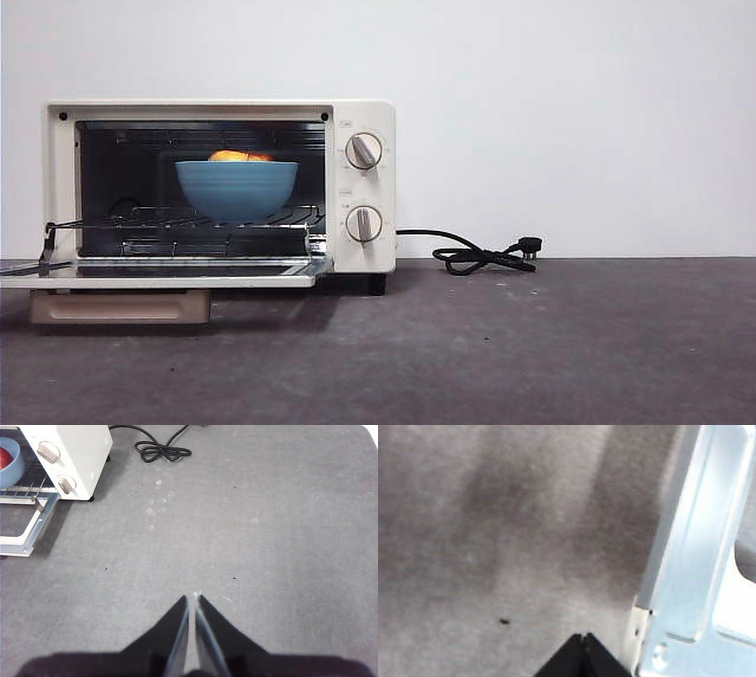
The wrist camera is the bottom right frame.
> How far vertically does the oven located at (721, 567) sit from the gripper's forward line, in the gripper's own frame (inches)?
Aligning the fingers with the oven located at (721, 567), as seen in the wrist camera, takes a vertical move of 0.7 inches up.
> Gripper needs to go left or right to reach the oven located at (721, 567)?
The lateral correction needed for the oven located at (721, 567) is to the right.
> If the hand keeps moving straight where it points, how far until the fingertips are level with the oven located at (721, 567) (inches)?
Along the gripper's pointing direction, the oven located at (721, 567) lies ahead of the fingertips by 1.0 inches.
